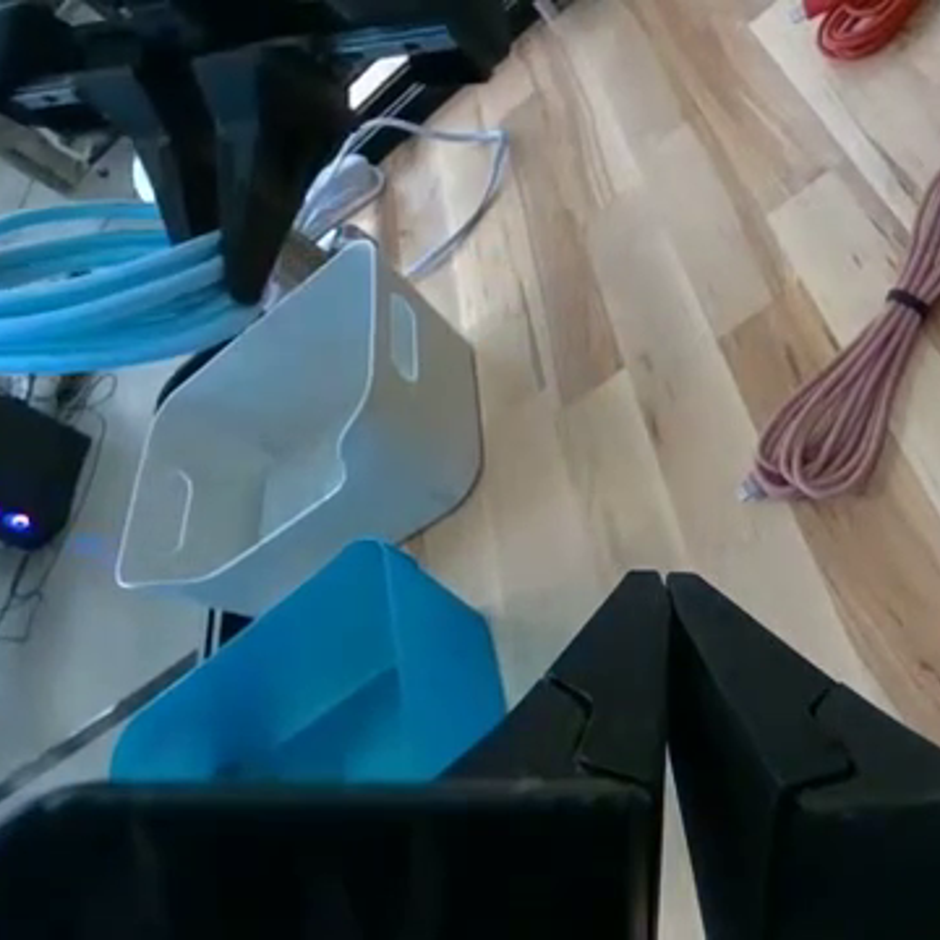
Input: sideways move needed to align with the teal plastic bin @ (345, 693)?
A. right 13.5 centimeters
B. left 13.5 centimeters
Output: B
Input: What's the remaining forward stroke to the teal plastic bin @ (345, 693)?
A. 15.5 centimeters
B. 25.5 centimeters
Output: B
